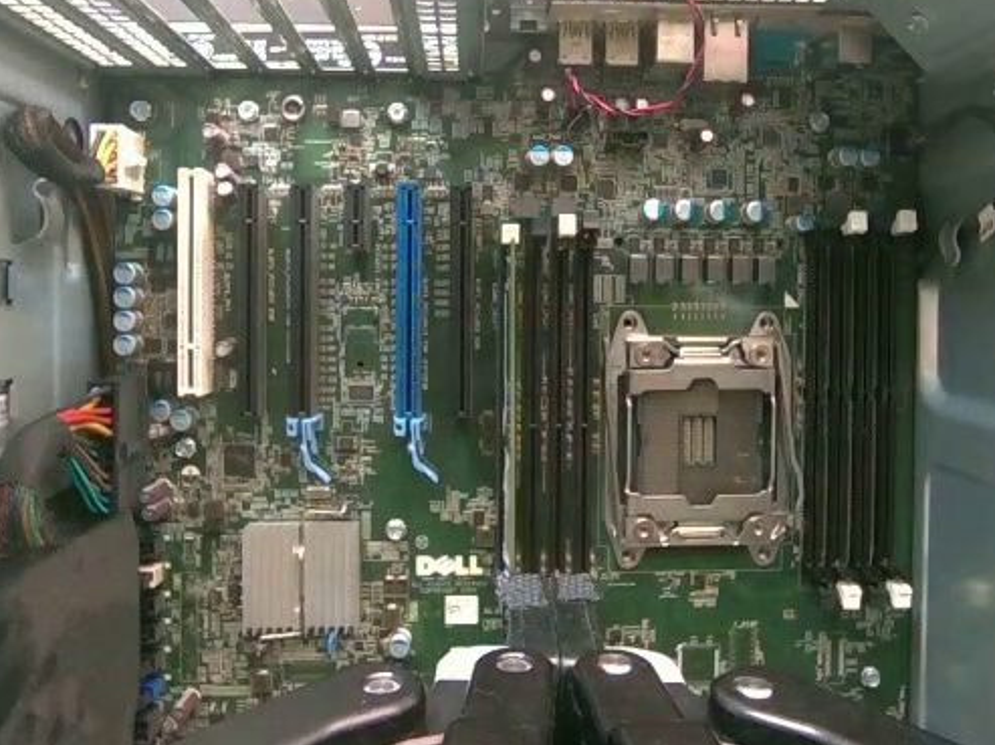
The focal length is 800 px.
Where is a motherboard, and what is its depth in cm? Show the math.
Location: (493, 350)
Edges: (149, 387), (910, 374)
Span in the image = √((910 - 149)² + (387 - 374)²) = 761 px
Physical span ≈ 30.9 cm
Distance = focal length · physical span / span in the image = 800 · 30.9 / 761 = 32.5 cm
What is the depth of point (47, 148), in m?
0.250
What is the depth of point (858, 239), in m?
0.321
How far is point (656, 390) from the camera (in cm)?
31.6
